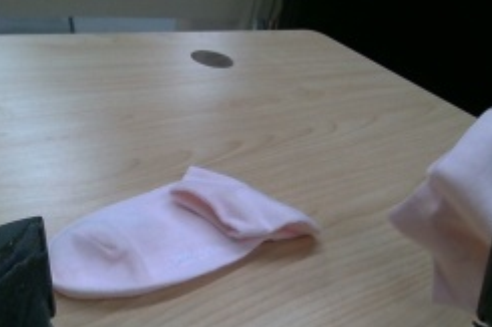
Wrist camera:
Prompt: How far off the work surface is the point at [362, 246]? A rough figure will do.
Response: about 0.00 m

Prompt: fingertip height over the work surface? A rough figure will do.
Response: about 0.10 m

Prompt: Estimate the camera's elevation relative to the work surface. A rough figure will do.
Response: about 0.18 m

